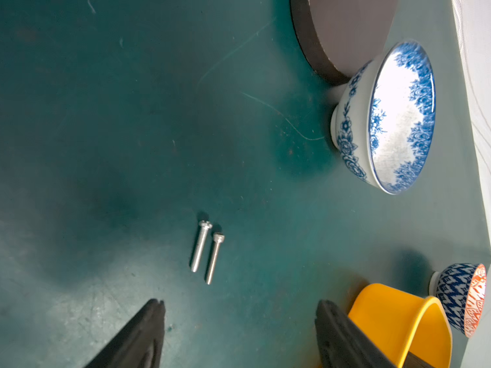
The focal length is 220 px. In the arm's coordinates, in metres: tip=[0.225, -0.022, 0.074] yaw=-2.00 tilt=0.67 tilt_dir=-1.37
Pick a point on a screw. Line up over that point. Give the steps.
Screw: pixel (203, 224)
Where the gripper would land: (191, 262)
Gap right in the image ≈ 0.009 m
Gap up in the image ≈ 0.023 m
Image right, in the arm's axes = (cos(yaw), sin(yaw)) = (cos(-2.00), sin(-2.00)) = (-0.416, -0.909)
Image up, in the arm's axes = (-sin(yaw), cos(yaw)) = (0.909, -0.416)
Move = gap right * image right + gap up * image up = 0.009 * (-0.416, -0.909) + 0.023 * (0.909, -0.416) = (0.017, -0.018) m
Target = tip + move = (0.225, -0.022) + (0.017, -0.018) = (0.242, -0.040) m
Length of the move = sqrt(0.017^2 + (-0.018)^2) = 0.025 m
Lined up already (within 0.02 m)? 0.025 >= 0.02, so no
